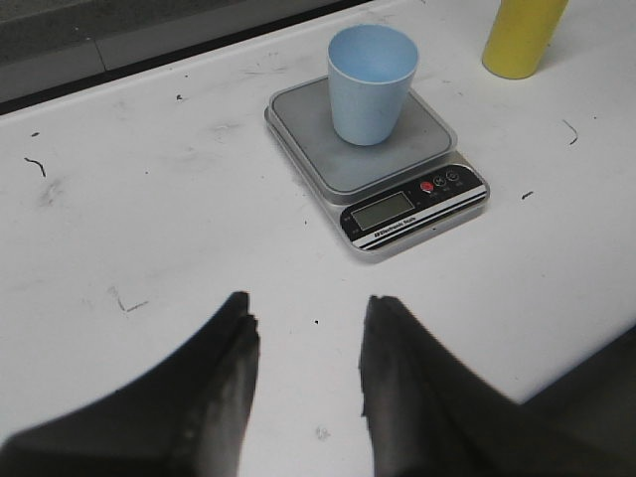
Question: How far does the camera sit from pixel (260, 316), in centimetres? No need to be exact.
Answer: 39 cm.

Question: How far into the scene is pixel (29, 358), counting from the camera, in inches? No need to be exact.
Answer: 14 in.

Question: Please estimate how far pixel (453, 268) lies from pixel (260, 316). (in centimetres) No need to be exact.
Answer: Somewhere around 17 cm.

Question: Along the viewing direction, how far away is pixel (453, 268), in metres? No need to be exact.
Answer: The depth is 0.42 m.

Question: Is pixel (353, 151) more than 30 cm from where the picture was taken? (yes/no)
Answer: Yes

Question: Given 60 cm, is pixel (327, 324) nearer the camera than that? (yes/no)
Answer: Yes

